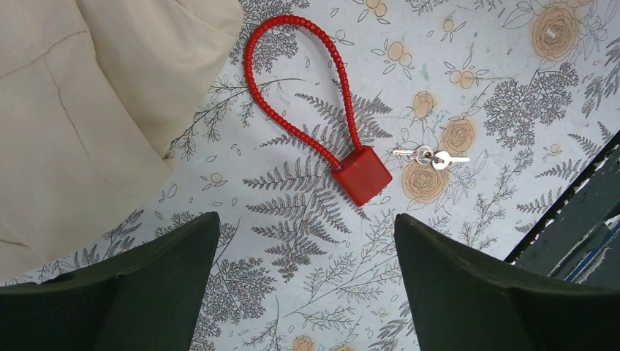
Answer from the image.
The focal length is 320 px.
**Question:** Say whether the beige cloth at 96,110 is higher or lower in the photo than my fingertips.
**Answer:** Higher

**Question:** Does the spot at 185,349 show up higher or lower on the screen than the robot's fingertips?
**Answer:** Lower

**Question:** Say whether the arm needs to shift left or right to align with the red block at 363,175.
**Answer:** Right

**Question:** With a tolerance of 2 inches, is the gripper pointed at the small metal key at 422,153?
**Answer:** No

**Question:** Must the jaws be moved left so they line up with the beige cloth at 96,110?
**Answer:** Yes

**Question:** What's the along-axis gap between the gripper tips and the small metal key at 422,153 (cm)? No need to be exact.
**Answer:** 9 centimetres

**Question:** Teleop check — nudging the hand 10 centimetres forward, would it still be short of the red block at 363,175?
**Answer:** No

